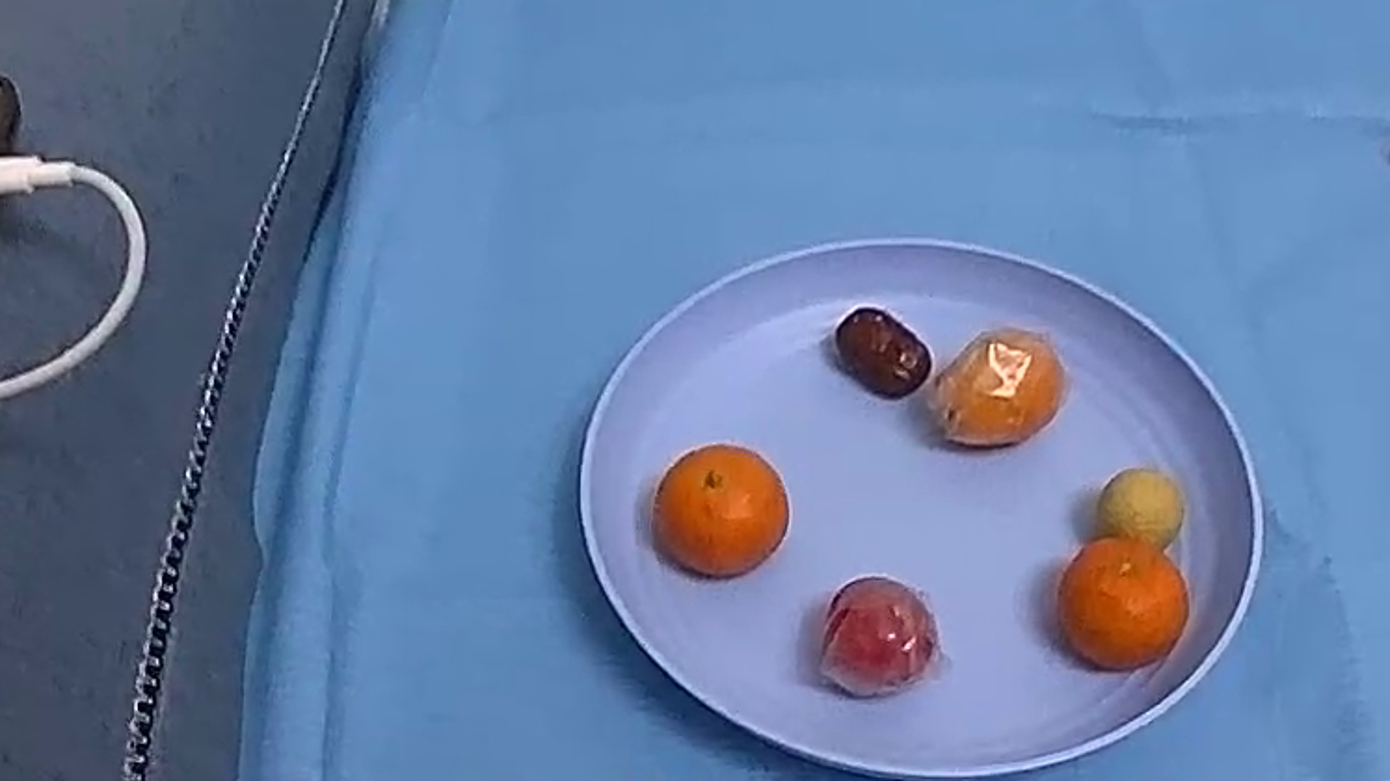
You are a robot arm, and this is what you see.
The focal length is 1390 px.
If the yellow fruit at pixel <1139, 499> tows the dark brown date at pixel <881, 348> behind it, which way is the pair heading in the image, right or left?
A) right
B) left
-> A
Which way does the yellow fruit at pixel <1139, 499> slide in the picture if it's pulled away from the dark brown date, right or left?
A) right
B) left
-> A
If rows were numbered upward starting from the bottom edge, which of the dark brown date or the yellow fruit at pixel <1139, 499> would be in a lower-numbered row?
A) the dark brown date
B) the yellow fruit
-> B
